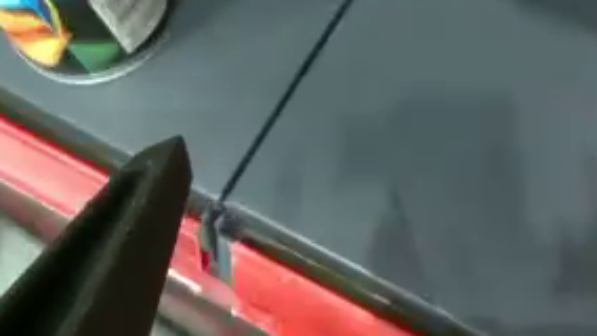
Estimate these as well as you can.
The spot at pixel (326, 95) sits 24.9 cm from the camera.
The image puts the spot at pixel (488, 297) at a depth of 21.1 cm.
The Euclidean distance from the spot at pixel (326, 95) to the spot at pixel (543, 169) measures 8.0 cm.
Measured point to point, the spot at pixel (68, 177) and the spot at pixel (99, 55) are 4.5 cm apart.
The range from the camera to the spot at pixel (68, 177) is 26.2 cm.
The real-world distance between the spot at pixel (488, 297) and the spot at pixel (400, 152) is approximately 5.8 cm.
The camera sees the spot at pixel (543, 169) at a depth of 22.3 cm.
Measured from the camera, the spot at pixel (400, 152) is 23.5 cm away.
